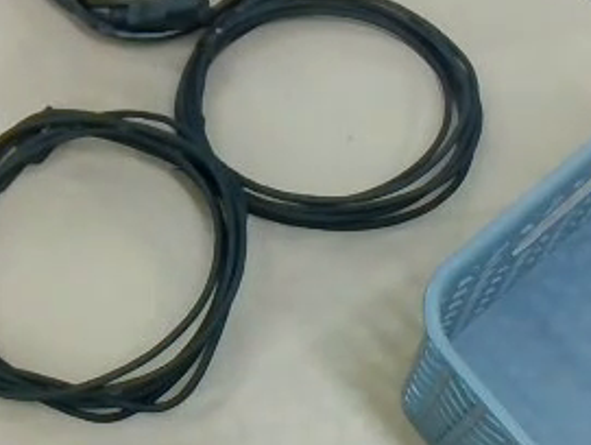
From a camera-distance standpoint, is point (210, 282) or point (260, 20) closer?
point (210, 282)

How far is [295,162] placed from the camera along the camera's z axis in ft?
1.41

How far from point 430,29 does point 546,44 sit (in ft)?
0.26

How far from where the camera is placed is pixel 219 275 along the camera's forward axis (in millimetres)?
381

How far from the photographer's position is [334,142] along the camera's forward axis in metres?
0.43

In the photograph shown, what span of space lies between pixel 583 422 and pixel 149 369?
0.22 m

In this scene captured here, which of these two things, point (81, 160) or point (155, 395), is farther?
point (81, 160)

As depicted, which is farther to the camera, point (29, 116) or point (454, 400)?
point (29, 116)

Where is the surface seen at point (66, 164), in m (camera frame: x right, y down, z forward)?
(-0.126, -0.033, 0.424)

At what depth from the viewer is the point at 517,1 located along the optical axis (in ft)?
1.60

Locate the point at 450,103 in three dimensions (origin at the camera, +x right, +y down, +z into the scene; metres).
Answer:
(0.088, -0.069, 0.444)

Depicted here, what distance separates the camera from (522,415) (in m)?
0.37

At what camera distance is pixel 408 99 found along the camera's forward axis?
450 mm

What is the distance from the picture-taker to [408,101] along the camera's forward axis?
1.475 ft

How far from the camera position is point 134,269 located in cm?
40.0

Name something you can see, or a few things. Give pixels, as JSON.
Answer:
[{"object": "cables", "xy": [81, 280]}]

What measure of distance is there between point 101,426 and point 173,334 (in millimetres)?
58

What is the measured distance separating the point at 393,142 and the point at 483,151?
0.05 meters
